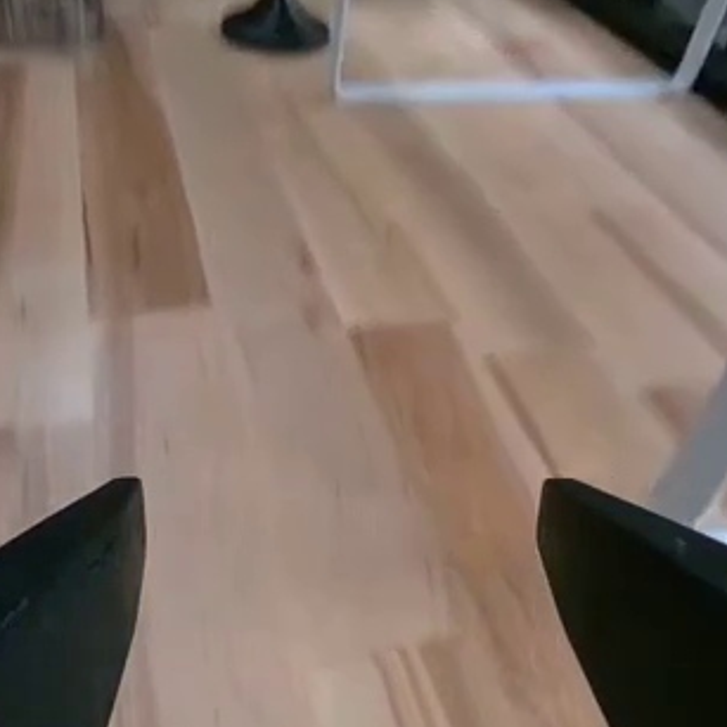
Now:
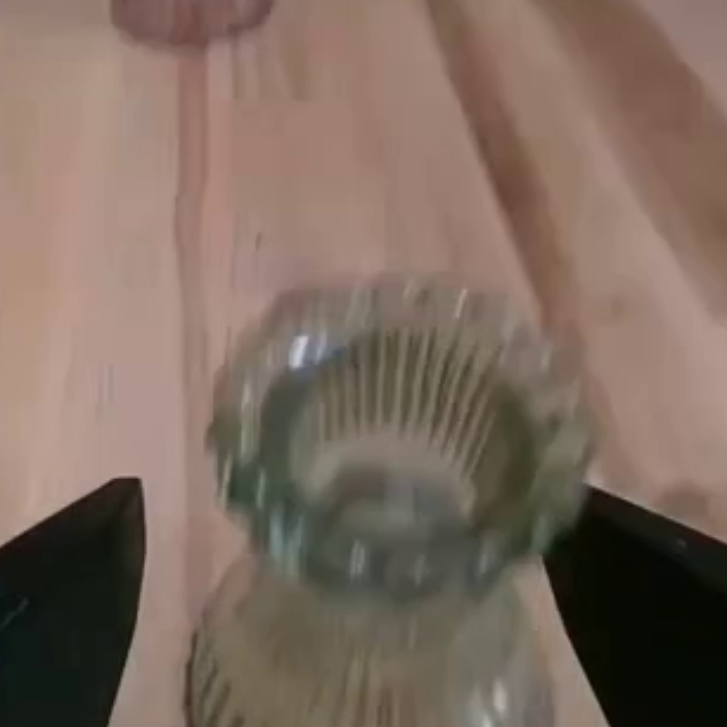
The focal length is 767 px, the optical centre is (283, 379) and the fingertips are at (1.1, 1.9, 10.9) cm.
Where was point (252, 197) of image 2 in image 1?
out of view
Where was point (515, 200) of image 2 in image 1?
out of view
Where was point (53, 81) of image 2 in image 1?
out of view
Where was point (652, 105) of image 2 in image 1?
[129, 175]
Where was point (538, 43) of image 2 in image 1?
[65, 133]
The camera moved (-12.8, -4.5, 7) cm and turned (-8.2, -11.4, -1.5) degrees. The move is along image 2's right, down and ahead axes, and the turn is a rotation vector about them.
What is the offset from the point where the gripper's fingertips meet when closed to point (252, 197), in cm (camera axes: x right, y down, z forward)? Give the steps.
Same point in image 1: out of view, so can't triangulate
Depth ≈ 24.4 cm
Right of the camera = (x − centre x) × depth / focal length = (252 − 283) × 24.4 / 767 = -1.0 cm
Down from the camera = (y − centre y) × depth / focal length = (197 − 379) × 24.4 / 767 = -5.8 cm
Offset = (right, down, depth) − fingertips = (-1.0, -5.8, 24.4) − (1.1, 1.9, 10.9) = (-2.1, -7.7, 13.5) cm
Would the fingertips close on that exact spot? no
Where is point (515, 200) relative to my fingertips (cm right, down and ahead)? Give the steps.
Same point in image 1: out of view, so can't triangulate
Depth ≈ 23.8 cm
Right of the camera = (x − centre x) × depth / focal length = (515 − 283) × 23.8 / 767 = 7.2 cm
Down from the camera = (y − centre y) × depth / focal length = (200 − 379) × 23.8 / 767 = -5.6 cm
Offset = (right, down, depth) − fingertips = (7.2, -5.6, 23.8) − (1.1, 1.9, 10.9) = (6.1, -7.5, 12.9) cm
Would the fingertips close on that exact spot? no
